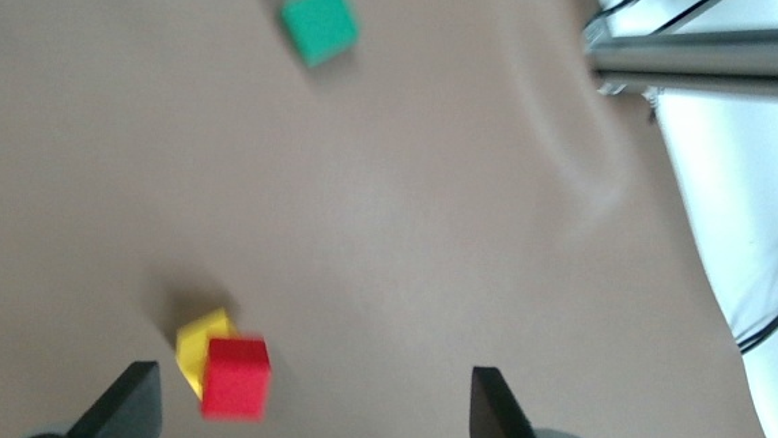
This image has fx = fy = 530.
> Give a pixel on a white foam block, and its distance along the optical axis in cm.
I can't find the white foam block in this picture.
> At which pixel can you see a yellow block, and how far away, in cm?
(197, 343), 47 centimetres
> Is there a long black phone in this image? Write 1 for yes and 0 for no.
0
> red block visible? Write 1 for yes and 0 for no.
1
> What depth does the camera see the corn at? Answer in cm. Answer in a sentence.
I can't tell, because I don't see any corn.
